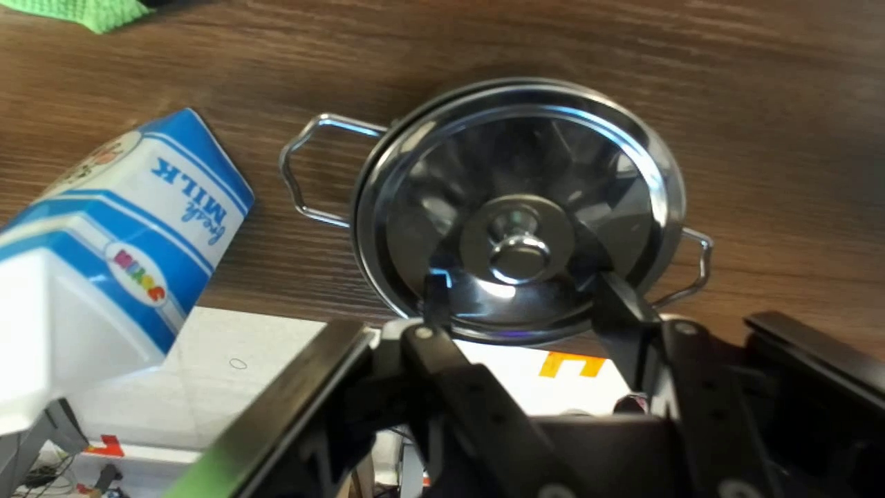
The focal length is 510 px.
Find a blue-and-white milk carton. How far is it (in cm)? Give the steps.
Location: (166, 201)
Opposite edges: (40, 196), (163, 360)
Span in the image = √((163 − 40)² + (360 − 196)²) = 205 px
True span ≈ 5.5 cm
Depth = focal length × true span ÷ span in the image = 510 × 5.5 ÷ 205 = 13.7 cm
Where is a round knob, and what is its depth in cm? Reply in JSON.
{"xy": [519, 258], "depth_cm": 17.3}
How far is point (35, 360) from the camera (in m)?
0.104
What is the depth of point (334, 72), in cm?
17.0
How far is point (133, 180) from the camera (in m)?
0.138
